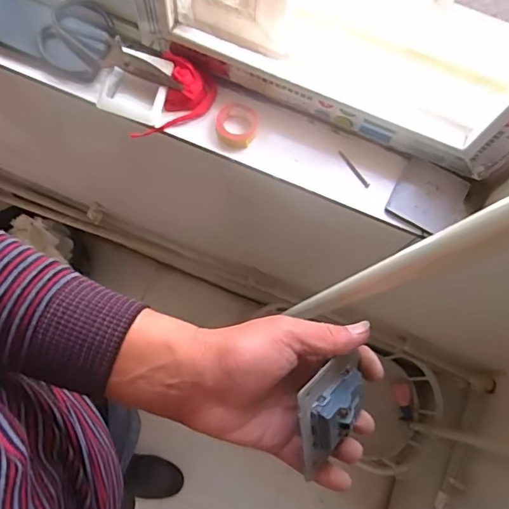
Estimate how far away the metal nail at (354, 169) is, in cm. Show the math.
Edge pixels: (338, 151), (368, 187)
Physical size ≈ 6.5 cm
Size in pixels = √((368 − 338)² + (187 − 151)²) = 47 px
Focal length ≈ 470 px
Distance from the camera = focal length × physical size / size in pixels = 470 × 6.5 / 47 = 65.0 cm
